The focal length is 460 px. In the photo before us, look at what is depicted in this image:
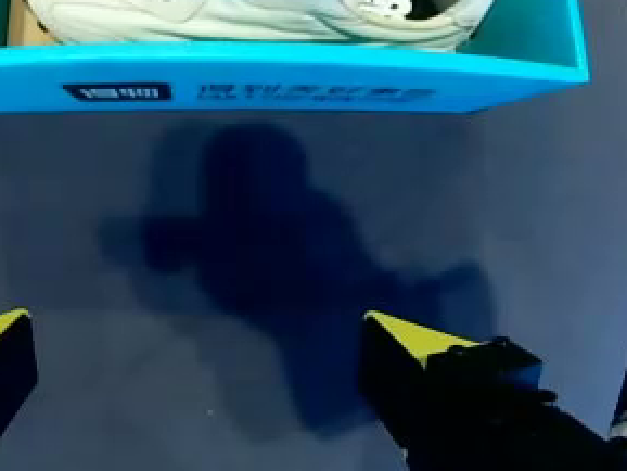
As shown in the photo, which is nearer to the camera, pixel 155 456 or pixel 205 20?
pixel 205 20

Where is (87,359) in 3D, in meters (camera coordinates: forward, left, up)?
(0.301, 0.159, -0.098)

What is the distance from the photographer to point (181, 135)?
299mm

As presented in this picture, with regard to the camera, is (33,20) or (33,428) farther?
(33,428)

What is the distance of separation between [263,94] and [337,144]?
0.09m

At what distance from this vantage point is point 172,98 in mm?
248

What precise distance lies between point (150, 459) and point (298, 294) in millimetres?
181

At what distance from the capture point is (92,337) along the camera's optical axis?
300mm

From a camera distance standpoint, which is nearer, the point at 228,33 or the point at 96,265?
the point at 228,33

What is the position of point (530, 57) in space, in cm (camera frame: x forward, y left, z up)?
(27.0, -15.4, 10.9)

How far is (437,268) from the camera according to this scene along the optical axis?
14.50 inches

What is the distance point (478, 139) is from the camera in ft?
1.20

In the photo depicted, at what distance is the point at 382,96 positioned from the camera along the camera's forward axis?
26.6 centimetres

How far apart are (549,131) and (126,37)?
374mm

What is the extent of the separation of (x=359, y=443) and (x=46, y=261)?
29.6cm

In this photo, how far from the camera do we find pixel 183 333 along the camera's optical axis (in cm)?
31.8

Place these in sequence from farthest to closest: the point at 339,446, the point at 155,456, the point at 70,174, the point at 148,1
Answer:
the point at 339,446
the point at 155,456
the point at 70,174
the point at 148,1

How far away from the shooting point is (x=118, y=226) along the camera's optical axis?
0.967 ft

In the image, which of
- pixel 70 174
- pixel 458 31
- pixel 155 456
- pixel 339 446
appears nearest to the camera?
pixel 458 31

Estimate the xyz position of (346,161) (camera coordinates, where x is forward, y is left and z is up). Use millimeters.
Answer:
(334, -25, 53)

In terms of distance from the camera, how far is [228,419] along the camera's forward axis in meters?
0.34

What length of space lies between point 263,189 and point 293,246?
47 millimetres

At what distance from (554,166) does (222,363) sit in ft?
1.12
